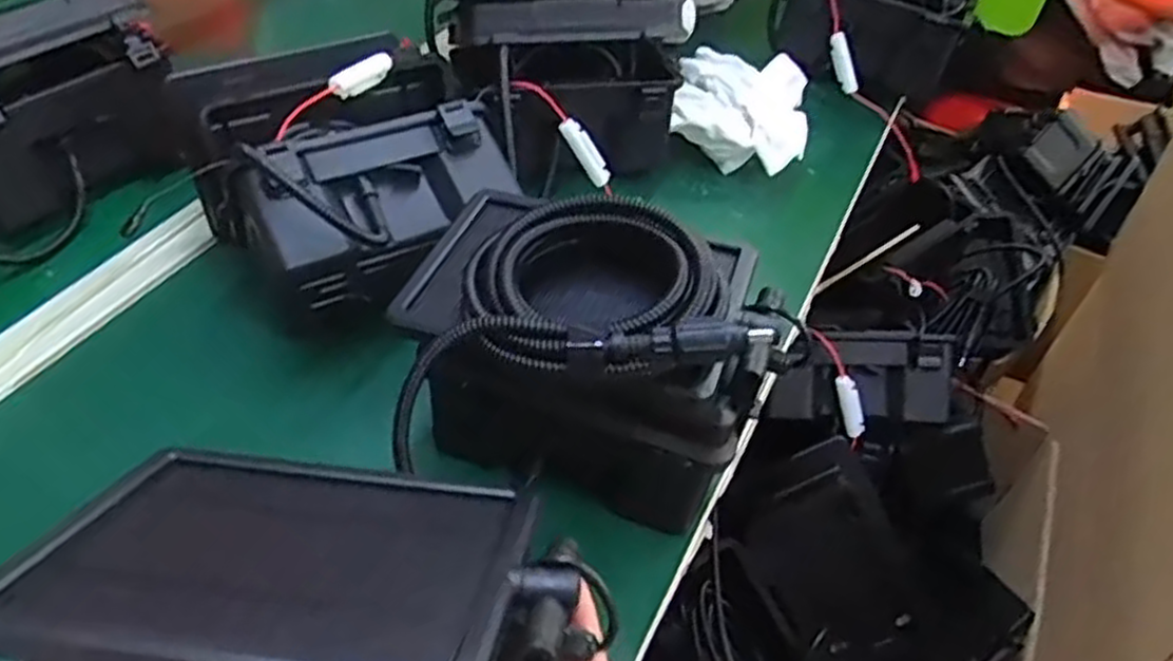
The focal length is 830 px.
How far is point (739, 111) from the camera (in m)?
0.731
